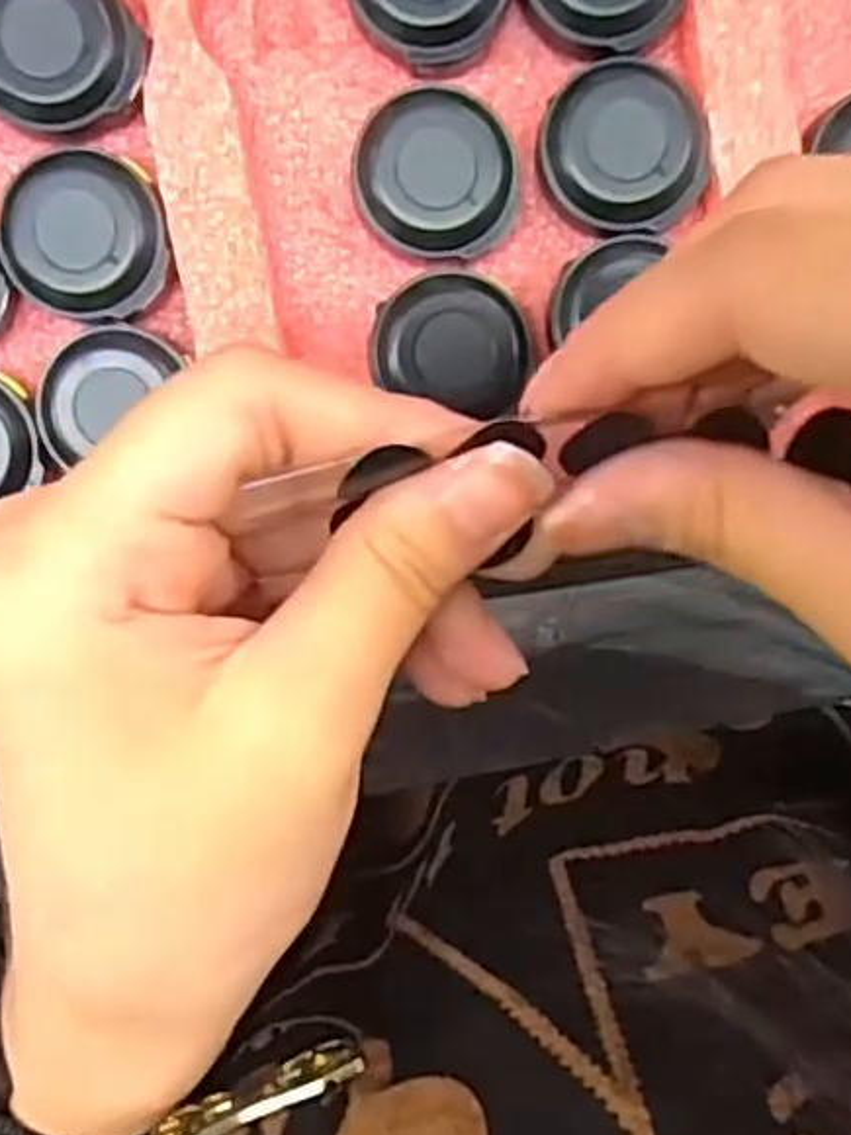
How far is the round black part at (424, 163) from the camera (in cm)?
20.0
